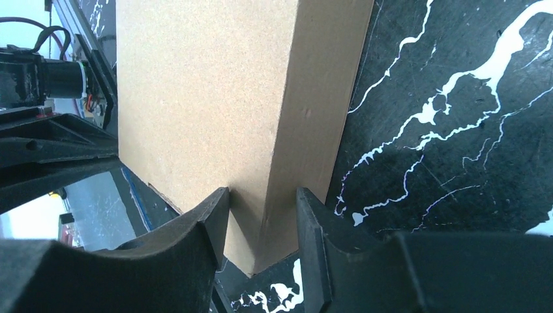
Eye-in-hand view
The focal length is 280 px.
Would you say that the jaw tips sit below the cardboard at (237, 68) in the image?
Yes.
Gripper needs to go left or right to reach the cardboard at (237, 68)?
Confirmed: left.
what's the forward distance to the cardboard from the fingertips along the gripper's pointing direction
Approx. 3.6 cm.
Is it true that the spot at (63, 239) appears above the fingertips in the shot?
No.
